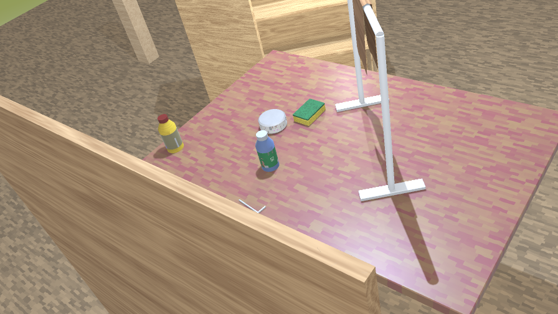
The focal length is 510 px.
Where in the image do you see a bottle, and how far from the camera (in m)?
(266, 152), 1.356 m

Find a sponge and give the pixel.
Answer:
(309, 112)

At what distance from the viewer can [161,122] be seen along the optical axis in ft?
4.885

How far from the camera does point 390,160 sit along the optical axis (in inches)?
46.41

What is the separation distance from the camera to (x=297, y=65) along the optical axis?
1.791 meters

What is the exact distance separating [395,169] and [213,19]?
116.7 cm

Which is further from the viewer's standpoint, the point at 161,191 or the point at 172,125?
the point at 172,125

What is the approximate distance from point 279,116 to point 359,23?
1.496 feet

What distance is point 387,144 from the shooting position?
114.7cm

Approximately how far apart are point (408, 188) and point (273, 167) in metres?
0.371

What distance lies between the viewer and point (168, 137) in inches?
59.49

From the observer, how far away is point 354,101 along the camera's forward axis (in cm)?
154.4

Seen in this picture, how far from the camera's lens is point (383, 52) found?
3.255 feet

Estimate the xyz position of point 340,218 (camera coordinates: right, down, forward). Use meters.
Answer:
(0.150, 0.149, 1.226)

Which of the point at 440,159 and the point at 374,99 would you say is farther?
the point at 374,99

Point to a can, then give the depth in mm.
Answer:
[273,121], 1514 mm

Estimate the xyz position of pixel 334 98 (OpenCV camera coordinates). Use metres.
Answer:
(0.176, -0.186, 1.599)

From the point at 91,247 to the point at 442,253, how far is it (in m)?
0.774

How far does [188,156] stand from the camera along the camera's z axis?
1527mm

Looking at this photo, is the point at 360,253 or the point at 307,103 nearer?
the point at 360,253
